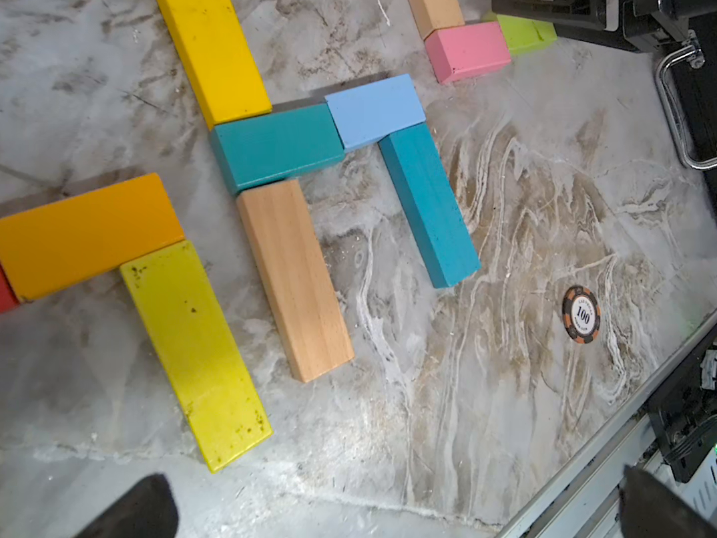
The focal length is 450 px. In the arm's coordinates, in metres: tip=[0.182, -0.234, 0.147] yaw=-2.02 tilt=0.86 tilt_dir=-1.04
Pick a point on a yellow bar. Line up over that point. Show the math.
Yellow bar: at (169, 286)
Spot straight below the gripper: (245, 418)
Error right in the image: about -0.035 m
Error up in the image: about 0.051 m
Image right, in the arm's axes = (cos(yaw), sin(yaw)) = (cos(-2.02), sin(-2.02)) = (-0.434, -0.901)
Image up, in the arm's axes = (-sin(yaw), cos(yaw)) = (0.901, -0.434)
Move = error right * image right + error up * image up = -0.035 * (-0.434, -0.901) + 0.051 * (0.901, -0.434) = (0.061, 0.009) m
Target = tip + move = (0.182, -0.234) + (0.061, 0.009) = (0.243, -0.225) m
Length of the move = sqrt(0.061^2 + 0.009^2) = 0.062 m
Lined up before moving (within 0.02 m)? 0.062 >= 0.02, so no
